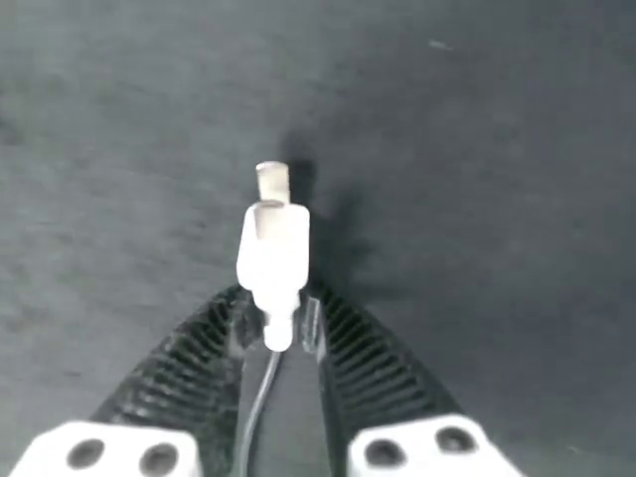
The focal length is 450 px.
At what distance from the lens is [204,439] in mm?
82

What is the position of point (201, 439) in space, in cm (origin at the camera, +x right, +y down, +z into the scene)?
(-2.0, 3.7, 8.2)

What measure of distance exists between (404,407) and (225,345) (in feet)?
0.131

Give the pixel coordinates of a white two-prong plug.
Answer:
[270, 249]

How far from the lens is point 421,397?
0.089 meters

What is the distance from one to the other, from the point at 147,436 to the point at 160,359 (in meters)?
0.021

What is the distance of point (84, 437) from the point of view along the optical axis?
0.075m

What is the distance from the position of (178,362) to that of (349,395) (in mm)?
36

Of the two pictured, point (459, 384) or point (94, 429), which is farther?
point (459, 384)

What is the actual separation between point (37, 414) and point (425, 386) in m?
0.158

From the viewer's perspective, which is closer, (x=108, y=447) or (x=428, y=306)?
(x=108, y=447)

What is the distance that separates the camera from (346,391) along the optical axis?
3.59 inches

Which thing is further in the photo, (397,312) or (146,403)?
(397,312)

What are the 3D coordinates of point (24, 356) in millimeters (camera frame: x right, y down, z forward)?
(-103, 44, 161)

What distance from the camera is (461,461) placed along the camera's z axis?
0.241 feet

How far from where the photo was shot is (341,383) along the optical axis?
0.093 metres

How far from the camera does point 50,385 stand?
0.168 m

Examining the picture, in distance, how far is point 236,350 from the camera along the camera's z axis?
10.4 centimetres
